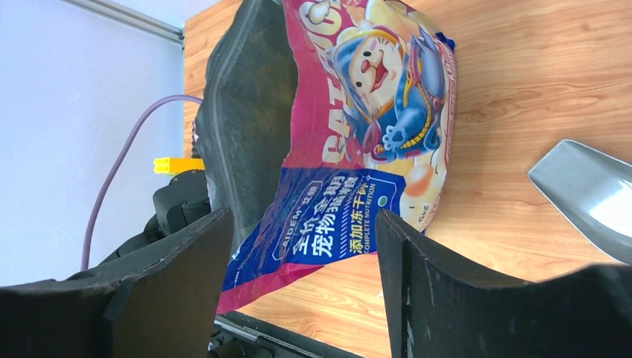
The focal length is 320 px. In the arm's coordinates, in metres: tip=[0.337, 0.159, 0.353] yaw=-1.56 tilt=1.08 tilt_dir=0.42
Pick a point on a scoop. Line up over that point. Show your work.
Scoop: pixel (582, 178)
Spot straight below the gripper: (465, 203)
Error right in the image: about 0.118 m
Error up in the image: about 0.028 m
Image right, in the arm's axes = (cos(yaw), sin(yaw)) = (cos(-1.56), sin(-1.56)) = (0.011, -1.000)
Image up, in the arm's axes = (-sin(yaw), cos(yaw)) = (1.000, 0.011)
Move = error right * image right + error up * image up = 0.118 * (0.011, -1.000) + 0.028 * (1.000, 0.011) = (0.029, -0.118) m
Goal = tip + move = (0.337, 0.159) + (0.029, -0.118) = (0.366, 0.041) m
Distance to move = sqrt(0.029^2 + (-0.118)^2) = 0.122 m
Lined up already (within 0.02 m)? 0.122 >= 0.02, so no
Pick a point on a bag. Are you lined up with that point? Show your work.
Bag: pixel (384, 96)
Spot straight below the gripper: (465, 203)
Error right in the image: about -0.009 m
Error up in the image: about 0.088 m
Image right, in the arm's axes = (cos(yaw), sin(yaw)) = (cos(-1.56), sin(-1.56)) = (0.011, -1.000)
Image up, in the arm's axes = (-sin(yaw), cos(yaw)) = (1.000, 0.011)
Move = error right * image right + error up * image up = -0.009 * (0.011, -1.000) + 0.088 * (1.000, 0.011) = (0.088, 0.010) m
Goal = tip + move = (0.337, 0.159) + (0.088, 0.010) = (0.425, 0.169) m
Distance to move = sqrt(0.088^2 + 0.010^2) = 0.089 m
Lined up (within 0.02 m)? 0.089 >= 0.02, so no
